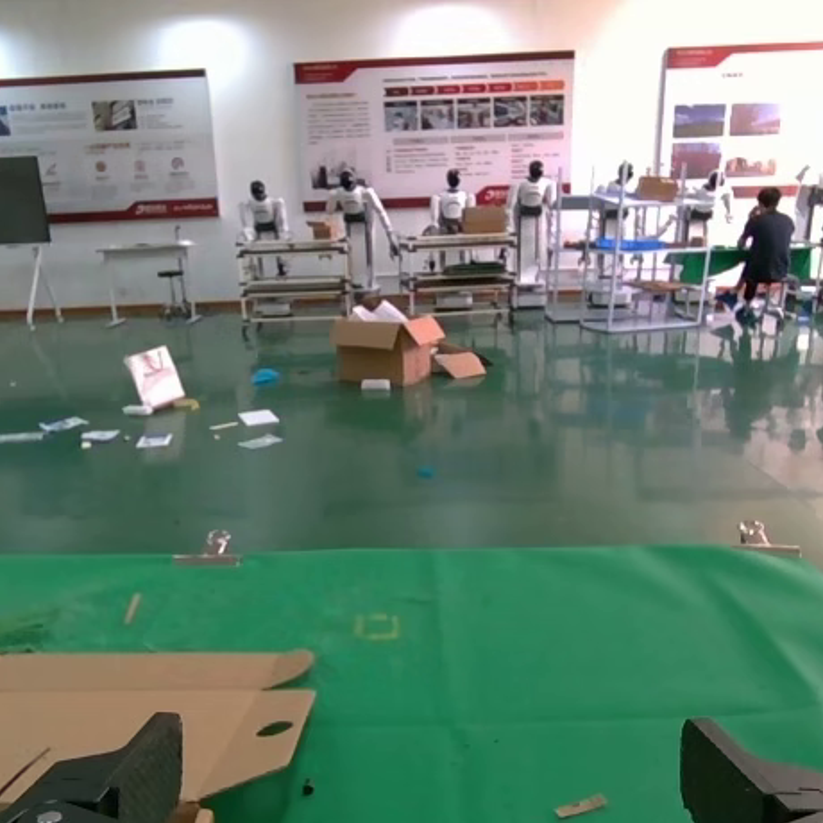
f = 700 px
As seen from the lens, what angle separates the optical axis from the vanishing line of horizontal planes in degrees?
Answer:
15
